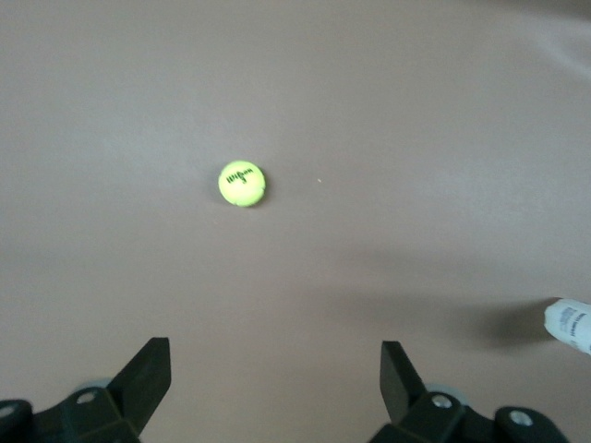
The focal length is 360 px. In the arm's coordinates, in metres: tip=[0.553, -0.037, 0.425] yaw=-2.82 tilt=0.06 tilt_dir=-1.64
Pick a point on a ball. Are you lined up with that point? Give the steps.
Ball: at (241, 183)
Where the gripper would land: (287, 254)
Error right in the picture ~ -0.063 m
Error up in the picture ~ 0.114 m
Picture right, in the arm's axes = (cos(yaw), sin(yaw)) = (cos(-2.82), sin(-2.82)) = (-0.949, -0.316)
Picture up, in the arm's axes = (-sin(yaw), cos(yaw)) = (0.316, -0.949)
Move = error right * picture right + error up * picture up = -0.063 * (-0.949, -0.316) + 0.114 * (0.316, -0.949) = (0.096, -0.088) m
New position = tip + move = (0.553, -0.037) + (0.096, -0.088) = (0.649, -0.125) m
Distance to move = sqrt(0.096**2 + (-0.088)**2) = 0.130 m
Lined up (within 0.02 m)? 0.130 >= 0.02, so no
